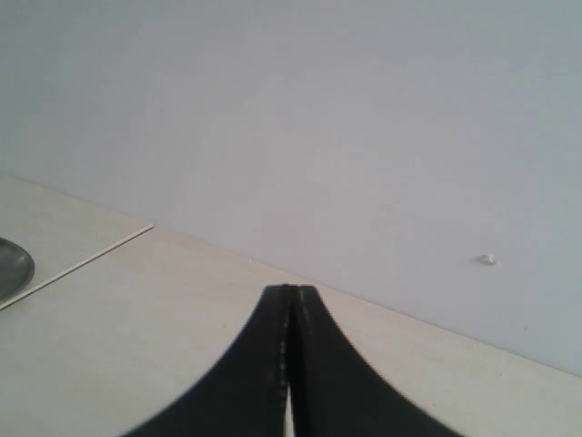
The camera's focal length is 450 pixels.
closer to viewer point (107,214) vs point (372,81) - point (372,81)
point (455,110) depth (from camera) - 22.7 inches
distance to the thin light strip near (82,263) minus distance to point (105,352) - 5.6 inches
